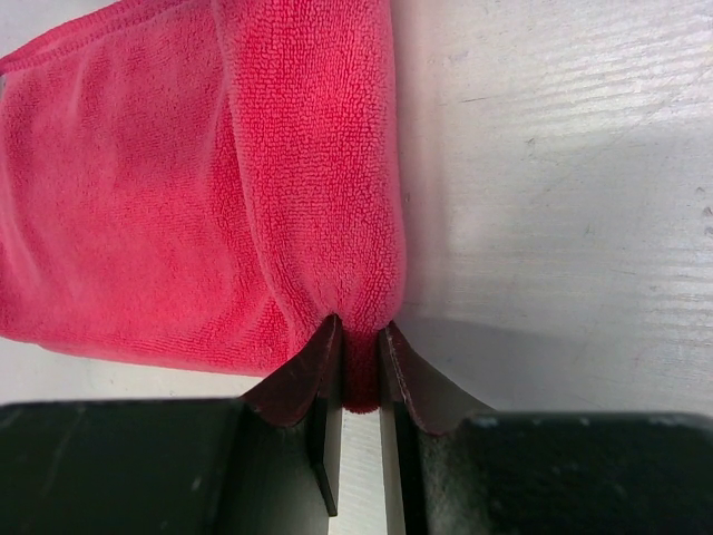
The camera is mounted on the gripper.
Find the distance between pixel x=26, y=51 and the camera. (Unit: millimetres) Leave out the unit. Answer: 205
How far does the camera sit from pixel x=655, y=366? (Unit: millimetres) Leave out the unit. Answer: 117
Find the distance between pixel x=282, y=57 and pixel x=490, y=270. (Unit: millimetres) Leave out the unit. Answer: 90
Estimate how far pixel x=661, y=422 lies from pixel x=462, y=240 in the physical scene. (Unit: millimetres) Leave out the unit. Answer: 105
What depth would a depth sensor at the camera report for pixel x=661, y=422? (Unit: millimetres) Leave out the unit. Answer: 33
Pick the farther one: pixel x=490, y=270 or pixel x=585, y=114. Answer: pixel x=490, y=270
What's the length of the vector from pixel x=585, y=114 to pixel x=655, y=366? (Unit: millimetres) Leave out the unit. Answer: 70
